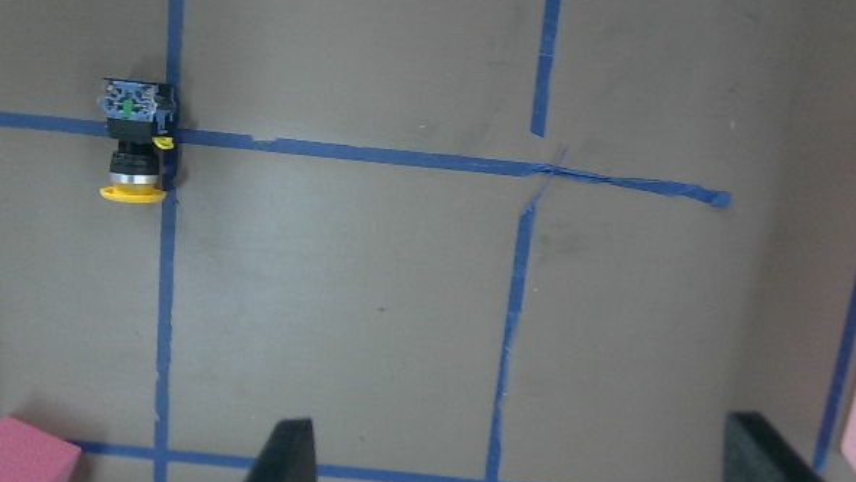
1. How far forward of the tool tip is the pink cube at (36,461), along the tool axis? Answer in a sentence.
The axial distance from the jaws to the pink cube at (36,461) is 27.9cm.
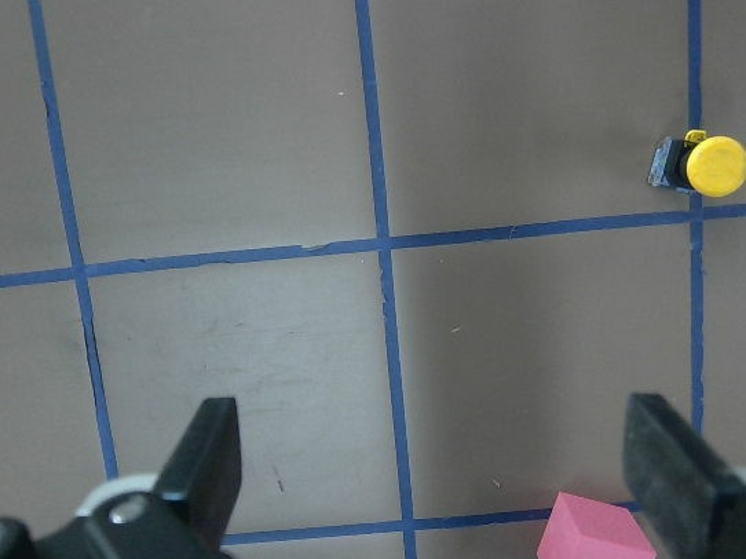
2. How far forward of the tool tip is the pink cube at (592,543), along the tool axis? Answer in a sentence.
The axial distance from the jaws to the pink cube at (592,543) is 26.5cm.
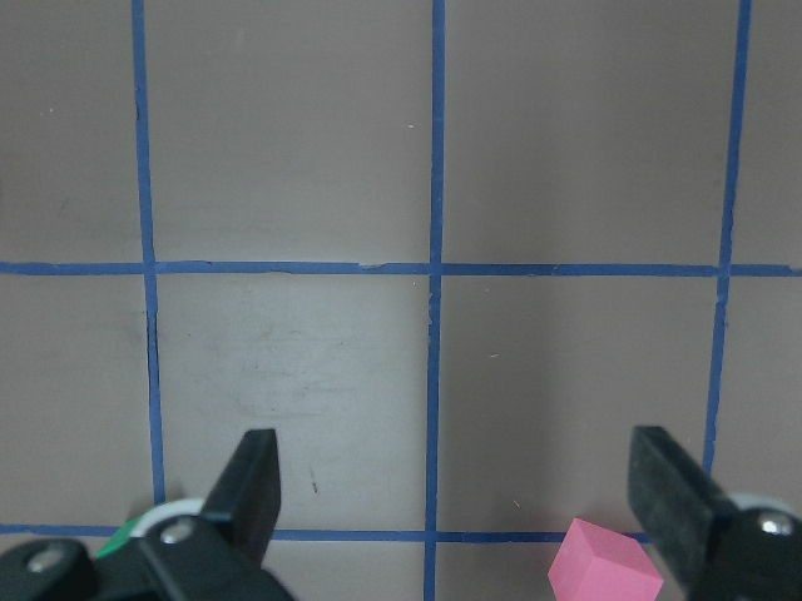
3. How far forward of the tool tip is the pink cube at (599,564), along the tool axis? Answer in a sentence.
The axial distance from the jaws to the pink cube at (599,564) is 25.3cm.
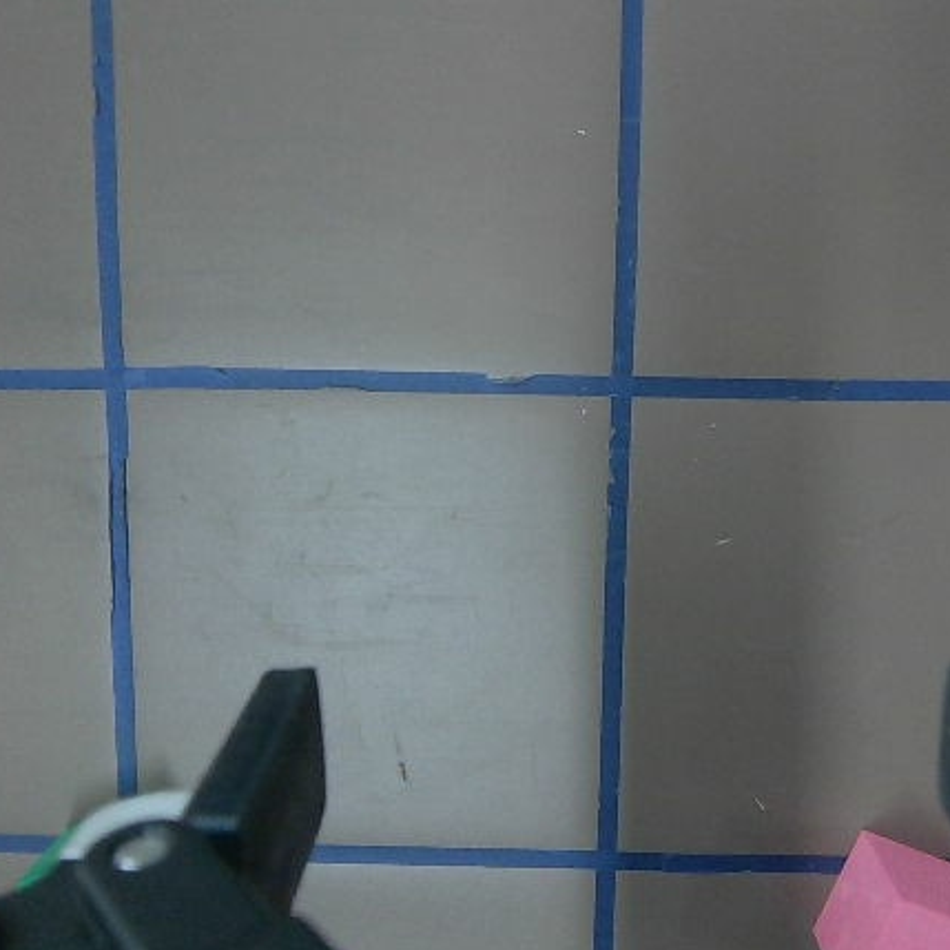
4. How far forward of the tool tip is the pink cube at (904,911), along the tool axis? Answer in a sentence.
The axial distance from the jaws to the pink cube at (904,911) is 25.2cm.
